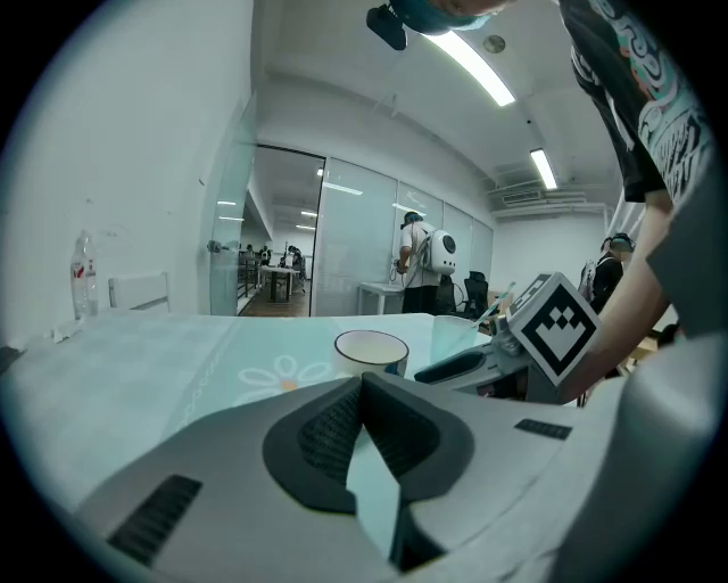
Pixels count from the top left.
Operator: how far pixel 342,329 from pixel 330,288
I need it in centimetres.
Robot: 164.2 cm
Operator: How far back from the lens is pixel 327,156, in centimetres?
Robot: 177.1 cm
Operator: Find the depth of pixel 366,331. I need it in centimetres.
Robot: 20.2 cm
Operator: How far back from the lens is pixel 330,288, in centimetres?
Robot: 205.0 cm
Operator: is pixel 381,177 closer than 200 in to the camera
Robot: yep
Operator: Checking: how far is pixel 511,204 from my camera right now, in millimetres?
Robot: 3020 mm
